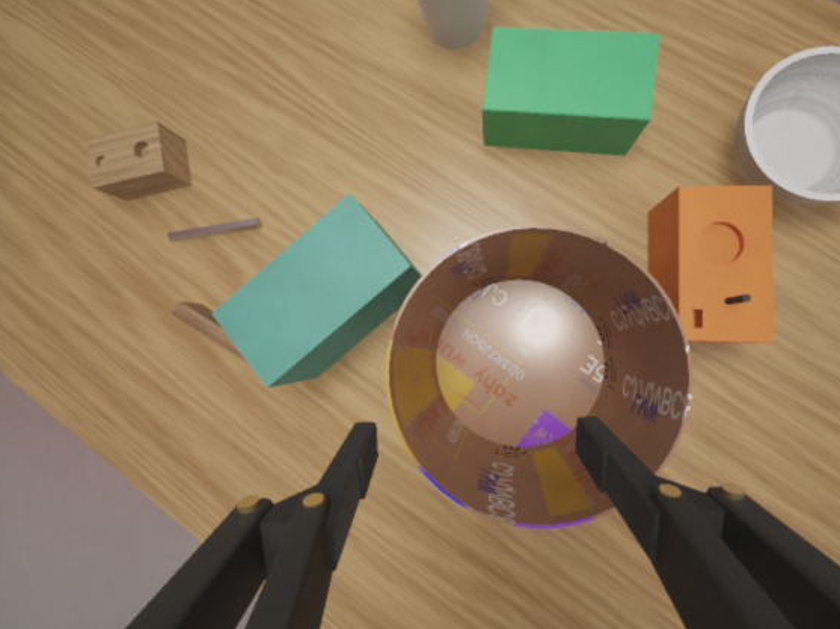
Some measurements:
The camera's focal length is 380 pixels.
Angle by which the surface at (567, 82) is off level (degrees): 0°
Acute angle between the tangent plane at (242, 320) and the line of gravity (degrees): 90°
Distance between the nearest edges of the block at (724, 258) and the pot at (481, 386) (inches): 1.0 inches
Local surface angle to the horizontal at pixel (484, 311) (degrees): 0°
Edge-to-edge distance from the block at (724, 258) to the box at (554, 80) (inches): 1.8 inches
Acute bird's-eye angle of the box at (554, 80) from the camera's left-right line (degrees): 8°
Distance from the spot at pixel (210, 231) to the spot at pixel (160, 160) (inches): 2.4 inches
